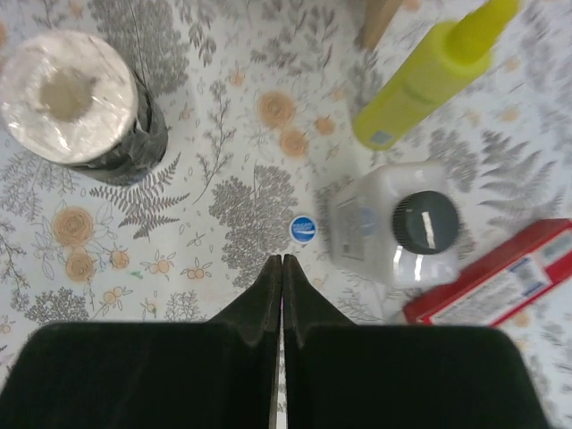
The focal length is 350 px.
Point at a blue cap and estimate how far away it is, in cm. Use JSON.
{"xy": [302, 230], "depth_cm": 34.8}
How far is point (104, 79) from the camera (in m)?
0.26
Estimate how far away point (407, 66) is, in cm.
24.0
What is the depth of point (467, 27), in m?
0.19
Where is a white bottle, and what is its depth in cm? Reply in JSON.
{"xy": [394, 221], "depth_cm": 19.9}
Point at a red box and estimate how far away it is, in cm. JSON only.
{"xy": [531, 263], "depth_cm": 33.6}
